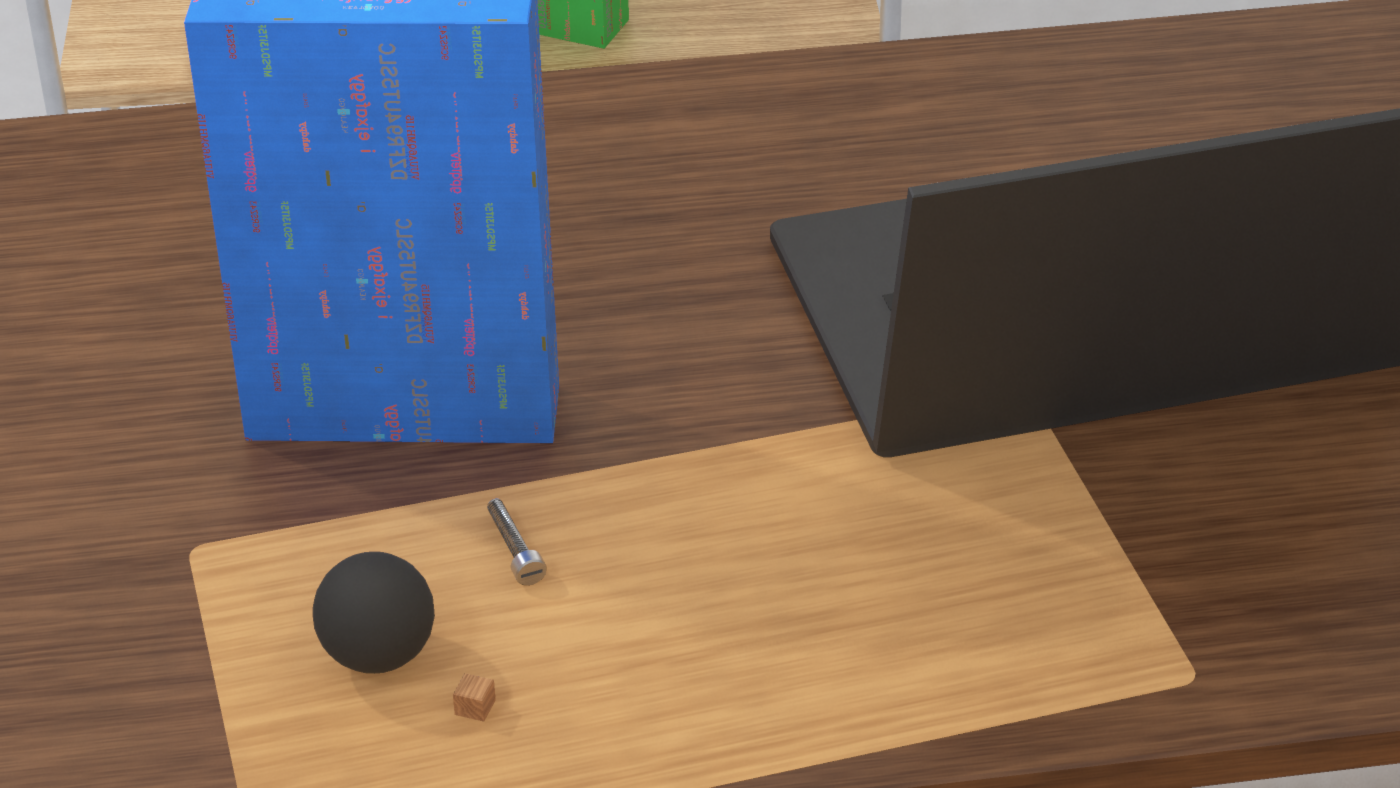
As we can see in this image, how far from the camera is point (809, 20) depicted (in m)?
2.81

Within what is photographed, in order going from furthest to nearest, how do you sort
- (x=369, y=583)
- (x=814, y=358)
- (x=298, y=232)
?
(x=814, y=358) > (x=298, y=232) > (x=369, y=583)

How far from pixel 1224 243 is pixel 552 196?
0.50m

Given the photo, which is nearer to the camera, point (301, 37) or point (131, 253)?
point (301, 37)

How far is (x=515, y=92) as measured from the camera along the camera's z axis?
5.179 feet

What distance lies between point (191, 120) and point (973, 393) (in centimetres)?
64.6

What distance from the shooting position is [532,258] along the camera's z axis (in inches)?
64.92

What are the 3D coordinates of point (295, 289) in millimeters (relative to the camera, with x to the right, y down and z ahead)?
(-236, -61, 1668)

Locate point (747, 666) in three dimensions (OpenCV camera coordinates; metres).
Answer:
(0.026, 0.151, 1.582)

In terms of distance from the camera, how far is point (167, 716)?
155.8cm

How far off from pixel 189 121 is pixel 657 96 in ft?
1.09

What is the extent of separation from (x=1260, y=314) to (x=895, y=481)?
239mm

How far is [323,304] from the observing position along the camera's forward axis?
1.68 meters

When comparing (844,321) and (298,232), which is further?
(844,321)

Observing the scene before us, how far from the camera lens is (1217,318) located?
1695mm

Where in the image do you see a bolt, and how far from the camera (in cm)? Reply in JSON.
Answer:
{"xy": [524, 558], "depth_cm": 162.6}

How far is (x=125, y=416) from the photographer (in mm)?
1762

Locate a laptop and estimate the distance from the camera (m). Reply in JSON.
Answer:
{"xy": [1108, 283], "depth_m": 1.643}

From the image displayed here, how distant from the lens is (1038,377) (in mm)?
1695
